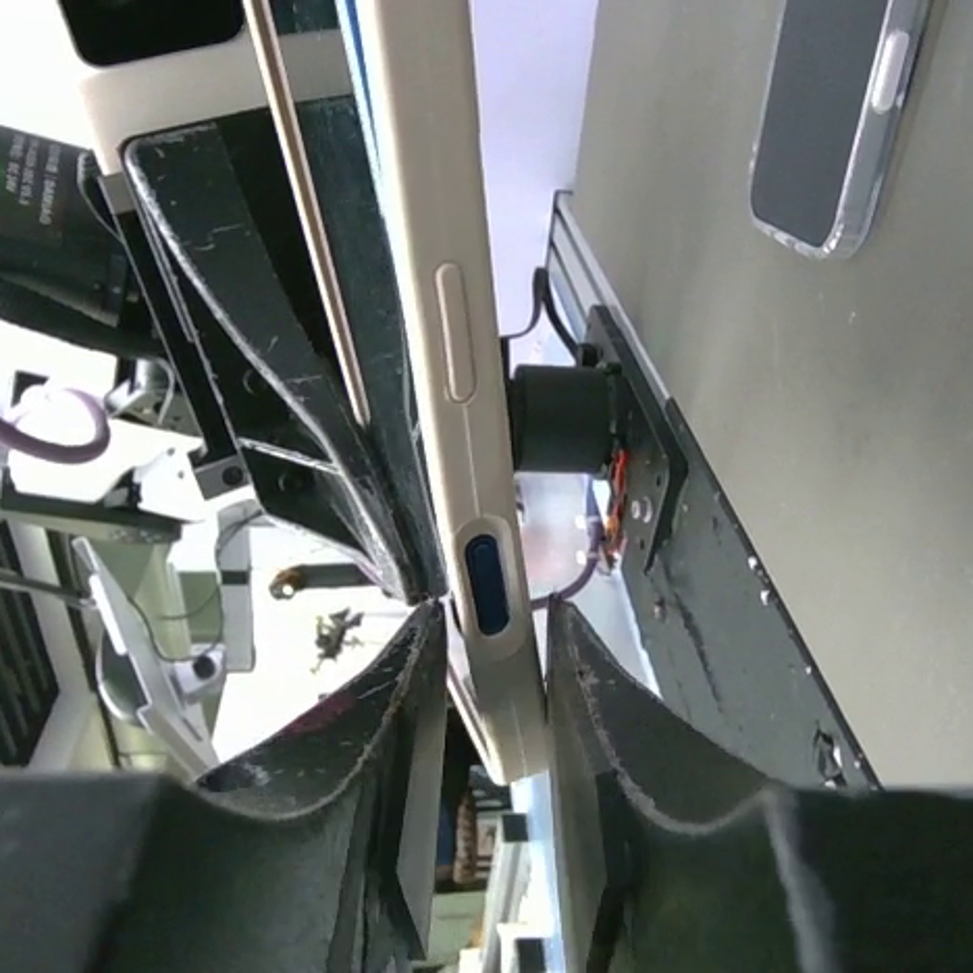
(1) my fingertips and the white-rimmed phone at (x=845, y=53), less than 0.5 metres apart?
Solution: Yes.
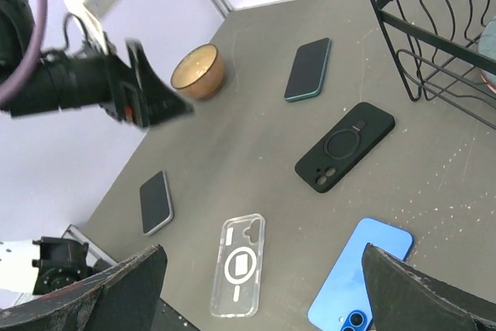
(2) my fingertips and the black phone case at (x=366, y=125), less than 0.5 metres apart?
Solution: Yes.
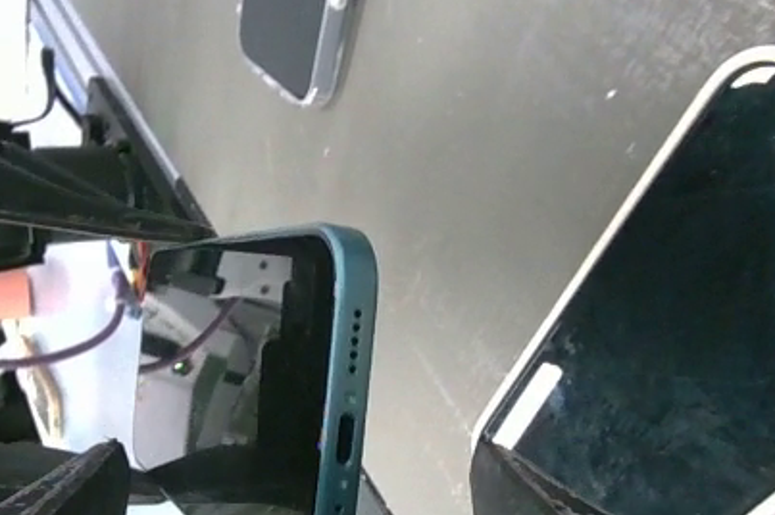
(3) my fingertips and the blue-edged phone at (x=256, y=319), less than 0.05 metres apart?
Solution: Yes.
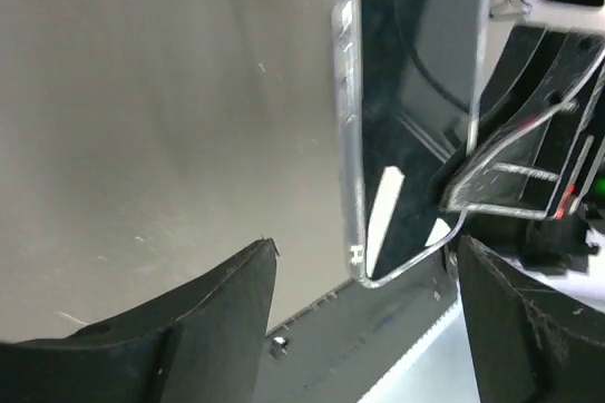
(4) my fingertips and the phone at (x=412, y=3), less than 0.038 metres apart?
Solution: No.
